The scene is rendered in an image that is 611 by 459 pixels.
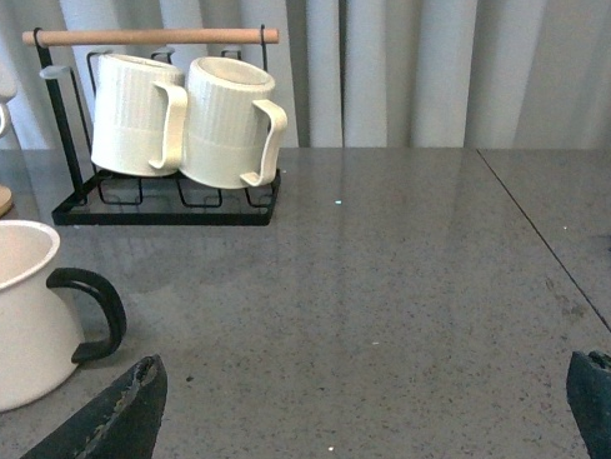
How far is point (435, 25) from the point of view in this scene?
66.3cm

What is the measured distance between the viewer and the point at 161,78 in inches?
17.33

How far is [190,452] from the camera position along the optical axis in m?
0.268

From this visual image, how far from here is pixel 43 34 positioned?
488mm

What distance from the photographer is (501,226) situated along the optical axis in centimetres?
50.2

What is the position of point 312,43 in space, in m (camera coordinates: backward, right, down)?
(-0.675, 0.010, -0.248)

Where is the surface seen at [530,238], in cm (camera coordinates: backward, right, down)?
(-47.9, 21.8, 0.9)

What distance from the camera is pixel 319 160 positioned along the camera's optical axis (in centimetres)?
68.9

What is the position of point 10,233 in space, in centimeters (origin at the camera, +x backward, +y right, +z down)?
(-32.1, -19.0, 0.3)

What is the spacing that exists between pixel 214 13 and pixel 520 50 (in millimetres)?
412

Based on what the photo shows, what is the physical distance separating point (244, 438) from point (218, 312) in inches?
4.85

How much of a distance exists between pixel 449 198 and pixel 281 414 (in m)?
0.361

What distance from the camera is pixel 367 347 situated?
34.3 centimetres

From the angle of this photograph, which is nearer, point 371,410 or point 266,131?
point 371,410

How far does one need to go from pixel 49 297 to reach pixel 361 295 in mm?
223

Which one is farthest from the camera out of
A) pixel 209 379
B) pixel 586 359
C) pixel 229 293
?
pixel 229 293

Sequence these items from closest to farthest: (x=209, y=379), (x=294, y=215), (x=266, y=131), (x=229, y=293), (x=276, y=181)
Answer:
(x=209, y=379) < (x=229, y=293) < (x=266, y=131) < (x=294, y=215) < (x=276, y=181)

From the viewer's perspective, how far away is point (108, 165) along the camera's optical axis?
0.467 metres

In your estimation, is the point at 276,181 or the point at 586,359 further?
the point at 276,181

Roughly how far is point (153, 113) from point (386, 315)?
270 millimetres

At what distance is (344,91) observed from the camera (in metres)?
0.714

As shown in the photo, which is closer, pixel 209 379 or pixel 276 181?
pixel 209 379
